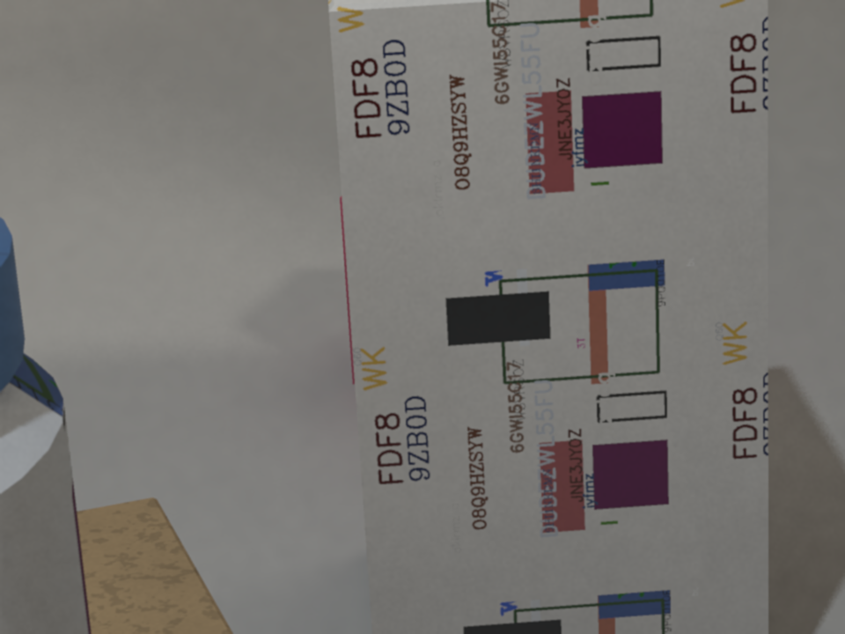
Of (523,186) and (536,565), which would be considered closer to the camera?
(523,186)

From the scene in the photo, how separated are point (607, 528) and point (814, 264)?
0.801 ft

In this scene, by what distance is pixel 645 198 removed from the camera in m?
0.31

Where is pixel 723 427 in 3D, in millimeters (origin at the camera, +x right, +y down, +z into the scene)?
(46, 17, 326)

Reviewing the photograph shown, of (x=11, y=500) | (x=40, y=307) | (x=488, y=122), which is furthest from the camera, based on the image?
(x=40, y=307)

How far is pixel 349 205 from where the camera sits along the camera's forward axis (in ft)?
1.02

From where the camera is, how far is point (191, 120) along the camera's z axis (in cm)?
74.8

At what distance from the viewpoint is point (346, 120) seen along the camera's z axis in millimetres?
307

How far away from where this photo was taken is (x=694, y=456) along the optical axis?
328mm

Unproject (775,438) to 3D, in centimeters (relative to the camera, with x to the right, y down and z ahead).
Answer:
(7.5, 2.6, 45.0)

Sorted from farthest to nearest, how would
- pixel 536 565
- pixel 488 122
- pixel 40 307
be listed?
1. pixel 40 307
2. pixel 536 565
3. pixel 488 122

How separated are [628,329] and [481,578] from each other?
4.6 centimetres

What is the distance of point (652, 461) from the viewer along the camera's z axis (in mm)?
328

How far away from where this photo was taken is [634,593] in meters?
0.34

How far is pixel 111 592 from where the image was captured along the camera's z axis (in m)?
0.32

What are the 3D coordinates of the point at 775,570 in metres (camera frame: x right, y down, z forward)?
(0.065, 0.047, 0.392)

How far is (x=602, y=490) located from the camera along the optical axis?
0.33 m

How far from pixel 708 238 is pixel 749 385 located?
0.98 inches

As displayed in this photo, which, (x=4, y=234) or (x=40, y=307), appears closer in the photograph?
(x=4, y=234)

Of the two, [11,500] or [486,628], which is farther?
[486,628]

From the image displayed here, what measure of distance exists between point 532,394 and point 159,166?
0.39m
